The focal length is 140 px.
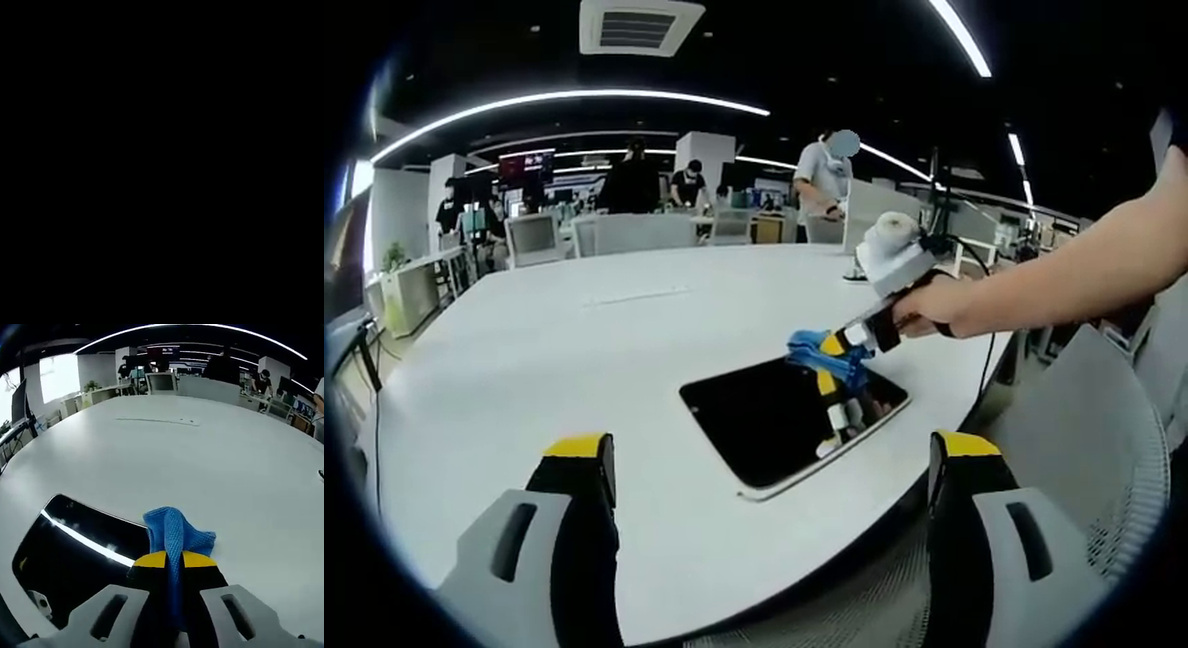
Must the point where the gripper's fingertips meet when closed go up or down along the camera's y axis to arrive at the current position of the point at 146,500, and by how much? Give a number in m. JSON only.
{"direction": "up", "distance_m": 0.038}

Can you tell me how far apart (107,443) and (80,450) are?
0.070 metres

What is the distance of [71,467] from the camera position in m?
0.243

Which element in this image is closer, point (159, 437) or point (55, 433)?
point (159, 437)

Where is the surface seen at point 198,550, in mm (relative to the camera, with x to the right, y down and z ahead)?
(32, 57, 113)

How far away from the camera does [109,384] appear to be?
4.228 m

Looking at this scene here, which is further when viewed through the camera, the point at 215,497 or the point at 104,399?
the point at 104,399

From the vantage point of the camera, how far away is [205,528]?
0.149 m

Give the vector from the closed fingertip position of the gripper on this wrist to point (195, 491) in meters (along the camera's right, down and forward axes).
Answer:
(0.030, -0.049, 0.064)

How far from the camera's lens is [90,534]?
140 millimetres

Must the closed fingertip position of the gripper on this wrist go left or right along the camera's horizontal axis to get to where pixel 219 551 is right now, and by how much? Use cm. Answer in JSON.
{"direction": "right", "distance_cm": 4.3}

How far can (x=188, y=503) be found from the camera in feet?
0.579

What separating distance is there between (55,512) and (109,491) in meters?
0.090

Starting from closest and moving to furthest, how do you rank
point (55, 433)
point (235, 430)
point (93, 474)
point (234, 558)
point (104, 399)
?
point (234, 558) < point (93, 474) < point (235, 430) < point (55, 433) < point (104, 399)

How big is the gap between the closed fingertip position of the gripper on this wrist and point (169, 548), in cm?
3.1

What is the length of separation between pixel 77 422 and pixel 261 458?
2.251 feet

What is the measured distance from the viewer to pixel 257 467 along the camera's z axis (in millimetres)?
233

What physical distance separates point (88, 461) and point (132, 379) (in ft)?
14.185

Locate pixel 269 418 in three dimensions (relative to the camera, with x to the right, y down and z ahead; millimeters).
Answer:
(654, -417, 612)

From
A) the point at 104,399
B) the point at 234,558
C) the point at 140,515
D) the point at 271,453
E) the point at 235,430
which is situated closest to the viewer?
the point at 234,558

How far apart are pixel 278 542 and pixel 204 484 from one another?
0.447 feet

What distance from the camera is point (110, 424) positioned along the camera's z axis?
1.371 ft

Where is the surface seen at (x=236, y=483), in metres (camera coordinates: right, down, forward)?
(0.117, -0.004, 0.201)

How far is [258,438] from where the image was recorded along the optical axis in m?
0.348

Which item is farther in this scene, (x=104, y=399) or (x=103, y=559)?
(x=104, y=399)

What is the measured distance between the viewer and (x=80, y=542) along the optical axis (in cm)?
13.2

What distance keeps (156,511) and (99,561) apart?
0.079 meters
